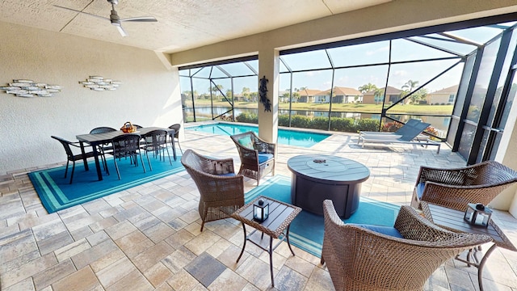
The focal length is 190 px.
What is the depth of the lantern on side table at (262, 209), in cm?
168.9
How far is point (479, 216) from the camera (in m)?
1.519
